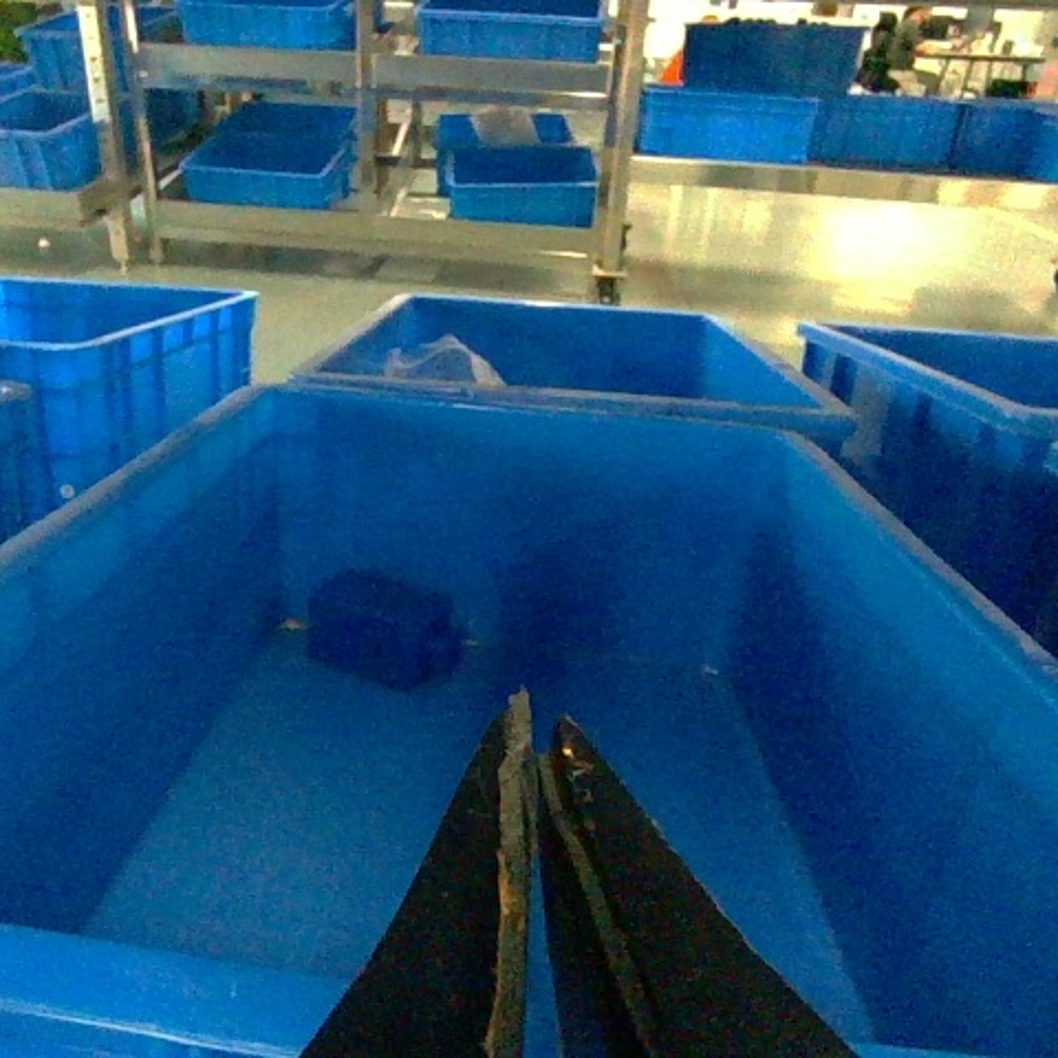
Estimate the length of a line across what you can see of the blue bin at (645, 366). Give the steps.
Actual size ≈ 35.7 cm
Edges: (355, 329), (816, 388)
Size in the image = √((816 − 355)² + (388 − 329)²) = 465 px
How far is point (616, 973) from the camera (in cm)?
6.7
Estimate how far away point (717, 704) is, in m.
0.510
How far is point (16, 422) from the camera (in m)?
0.500
